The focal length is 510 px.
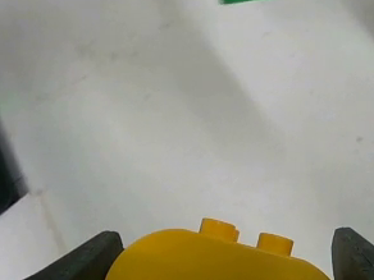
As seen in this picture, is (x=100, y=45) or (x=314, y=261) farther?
(x=100, y=45)

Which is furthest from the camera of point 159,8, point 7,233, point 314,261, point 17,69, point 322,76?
point 17,69

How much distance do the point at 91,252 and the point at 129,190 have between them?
0.794 ft

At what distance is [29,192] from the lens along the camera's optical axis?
0.405m

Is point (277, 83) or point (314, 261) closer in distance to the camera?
point (314, 261)

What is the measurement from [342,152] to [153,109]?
147mm

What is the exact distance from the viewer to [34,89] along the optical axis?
448 millimetres

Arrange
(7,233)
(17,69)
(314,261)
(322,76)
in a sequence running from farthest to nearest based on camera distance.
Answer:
(17,69)
(7,233)
(322,76)
(314,261)

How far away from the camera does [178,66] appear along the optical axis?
0.392 metres

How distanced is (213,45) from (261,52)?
41mm

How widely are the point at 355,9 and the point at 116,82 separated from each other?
7.47 inches

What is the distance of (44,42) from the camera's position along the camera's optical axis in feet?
1.531

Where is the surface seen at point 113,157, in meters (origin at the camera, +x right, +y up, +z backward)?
(-0.053, -0.014, -0.384)

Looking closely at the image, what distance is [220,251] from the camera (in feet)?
0.406

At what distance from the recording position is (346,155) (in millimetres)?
308

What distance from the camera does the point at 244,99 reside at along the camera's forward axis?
1.166ft

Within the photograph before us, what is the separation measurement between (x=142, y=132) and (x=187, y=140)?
39 millimetres

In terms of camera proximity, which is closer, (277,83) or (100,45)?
(277,83)

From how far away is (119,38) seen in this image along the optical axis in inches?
16.90

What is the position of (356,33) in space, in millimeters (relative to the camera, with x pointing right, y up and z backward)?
(116, 72, -339)

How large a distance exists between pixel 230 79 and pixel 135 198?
10.8 centimetres

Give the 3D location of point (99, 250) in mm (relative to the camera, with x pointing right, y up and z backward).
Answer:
(-22, -28, -128)

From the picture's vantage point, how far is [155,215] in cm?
34.8
